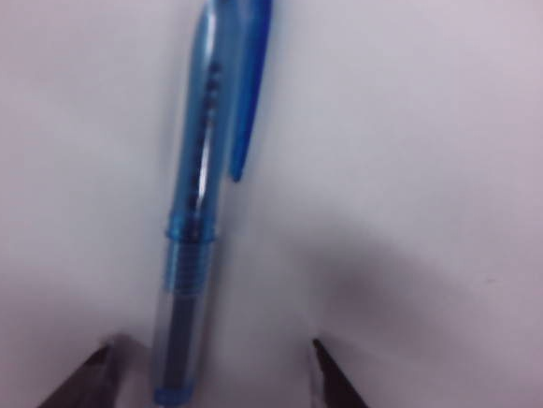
end effector aim correction toward the pen seen at (231, 36):
0.004m to the right and 0.063m up
gripper approach offset of the pen seen at (231, 36):
0.023m
